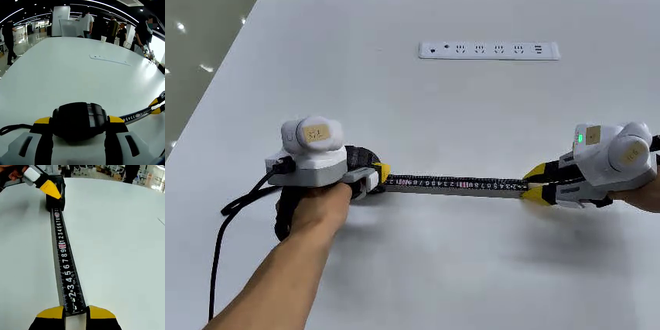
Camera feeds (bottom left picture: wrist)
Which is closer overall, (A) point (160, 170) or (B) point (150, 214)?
(B) point (150, 214)

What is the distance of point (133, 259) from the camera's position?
190 millimetres

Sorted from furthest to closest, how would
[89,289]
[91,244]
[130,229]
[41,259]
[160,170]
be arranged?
[160,170] > [130,229] > [91,244] > [41,259] > [89,289]

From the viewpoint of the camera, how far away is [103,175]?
12.568 feet

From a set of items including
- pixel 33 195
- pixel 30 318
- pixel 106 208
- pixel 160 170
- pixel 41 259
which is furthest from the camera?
pixel 160 170

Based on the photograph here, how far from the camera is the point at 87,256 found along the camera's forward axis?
183 mm

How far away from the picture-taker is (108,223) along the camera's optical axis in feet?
0.838

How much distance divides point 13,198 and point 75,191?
224mm

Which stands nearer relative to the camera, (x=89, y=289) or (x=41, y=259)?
(x=89, y=289)

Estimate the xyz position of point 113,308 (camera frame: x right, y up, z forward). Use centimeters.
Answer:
(4.0, -7.5, 13.0)

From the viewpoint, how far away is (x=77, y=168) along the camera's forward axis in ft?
10.991

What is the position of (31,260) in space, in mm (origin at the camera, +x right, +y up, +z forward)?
(-77, -20, 165)

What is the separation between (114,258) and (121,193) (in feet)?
1.200

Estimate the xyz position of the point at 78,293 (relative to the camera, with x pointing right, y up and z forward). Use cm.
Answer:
(-0.4, -4.9, 12.1)

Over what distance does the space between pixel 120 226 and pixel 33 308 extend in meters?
0.232

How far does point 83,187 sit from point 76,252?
0.349 metres

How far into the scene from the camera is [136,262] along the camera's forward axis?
0.608 ft

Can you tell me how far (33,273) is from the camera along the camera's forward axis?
0.493 ft

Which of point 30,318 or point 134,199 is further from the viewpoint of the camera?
point 134,199

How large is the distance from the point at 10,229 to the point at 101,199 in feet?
0.930

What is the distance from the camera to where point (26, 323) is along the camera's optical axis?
102 millimetres

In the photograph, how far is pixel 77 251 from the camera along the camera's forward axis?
0.187 meters

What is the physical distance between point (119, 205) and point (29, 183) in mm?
263
